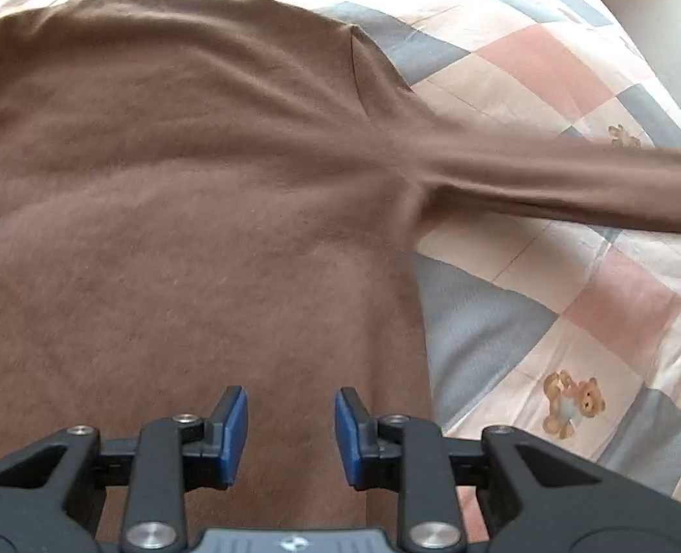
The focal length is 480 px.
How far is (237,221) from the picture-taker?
1.045 feet

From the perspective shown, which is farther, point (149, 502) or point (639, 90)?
point (639, 90)

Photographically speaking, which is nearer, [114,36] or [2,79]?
[2,79]

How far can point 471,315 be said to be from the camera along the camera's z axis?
361mm

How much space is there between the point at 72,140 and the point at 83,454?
30.1 centimetres

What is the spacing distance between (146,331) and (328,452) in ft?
0.417

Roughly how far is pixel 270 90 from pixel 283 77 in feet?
0.071

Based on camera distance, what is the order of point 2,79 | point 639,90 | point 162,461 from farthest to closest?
1. point 639,90
2. point 2,79
3. point 162,461

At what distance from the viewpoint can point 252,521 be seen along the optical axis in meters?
0.240

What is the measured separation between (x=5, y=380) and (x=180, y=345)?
107 mm

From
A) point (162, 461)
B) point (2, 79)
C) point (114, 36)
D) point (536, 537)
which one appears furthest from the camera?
point (114, 36)

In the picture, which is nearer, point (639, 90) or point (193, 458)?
point (193, 458)

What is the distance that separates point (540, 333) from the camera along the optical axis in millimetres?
376

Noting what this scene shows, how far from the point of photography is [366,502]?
266mm

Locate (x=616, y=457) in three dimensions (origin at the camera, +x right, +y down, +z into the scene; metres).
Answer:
(0.252, 0.159, 0.363)

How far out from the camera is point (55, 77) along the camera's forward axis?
0.325 meters

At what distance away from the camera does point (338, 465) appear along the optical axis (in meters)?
0.270

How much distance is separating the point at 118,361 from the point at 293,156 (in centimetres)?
20.0

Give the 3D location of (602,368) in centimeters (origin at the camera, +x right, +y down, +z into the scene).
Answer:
(24.2, 8.2, 39.4)

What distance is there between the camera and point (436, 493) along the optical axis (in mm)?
74

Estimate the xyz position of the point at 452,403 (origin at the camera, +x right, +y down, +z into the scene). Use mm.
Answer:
(79, 87, 324)

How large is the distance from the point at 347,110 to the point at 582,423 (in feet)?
1.107

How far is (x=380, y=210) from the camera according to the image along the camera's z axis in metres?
0.365
